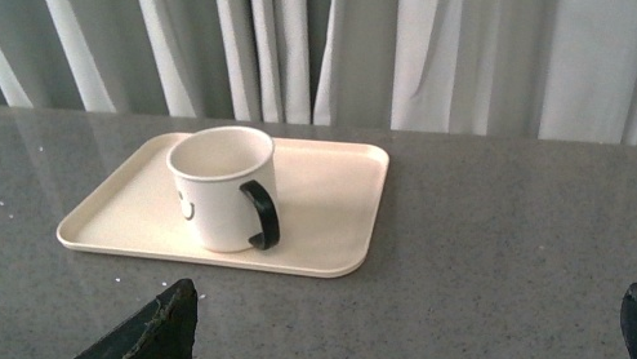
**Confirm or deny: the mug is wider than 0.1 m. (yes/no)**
no

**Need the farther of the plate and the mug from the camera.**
the plate

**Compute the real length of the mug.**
0.122 m

